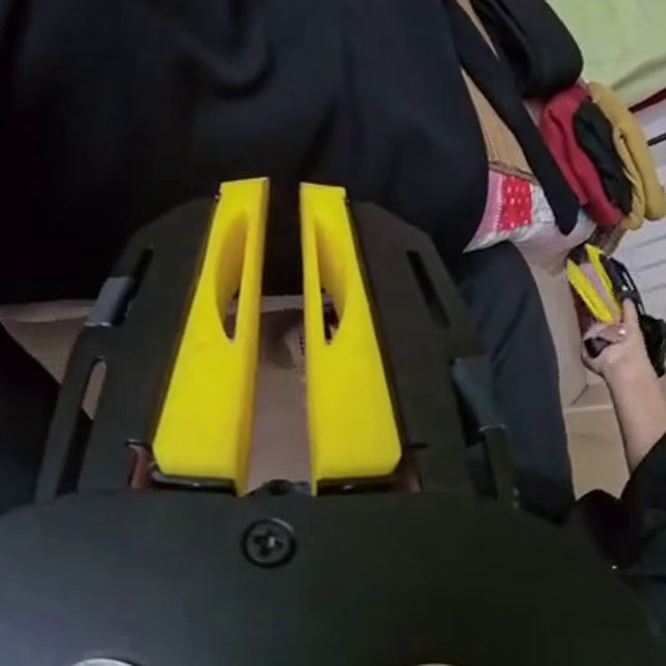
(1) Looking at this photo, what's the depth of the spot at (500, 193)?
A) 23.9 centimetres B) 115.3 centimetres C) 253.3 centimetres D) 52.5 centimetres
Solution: D)
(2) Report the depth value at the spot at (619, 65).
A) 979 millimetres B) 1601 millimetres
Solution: B)
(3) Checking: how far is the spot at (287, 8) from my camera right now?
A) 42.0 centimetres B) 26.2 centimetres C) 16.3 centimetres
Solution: B)
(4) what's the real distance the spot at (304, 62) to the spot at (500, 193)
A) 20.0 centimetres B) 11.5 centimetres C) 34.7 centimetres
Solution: C)
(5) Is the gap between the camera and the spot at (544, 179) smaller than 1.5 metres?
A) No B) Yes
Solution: B)
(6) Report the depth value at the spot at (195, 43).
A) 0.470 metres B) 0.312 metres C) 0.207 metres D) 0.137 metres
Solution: C)
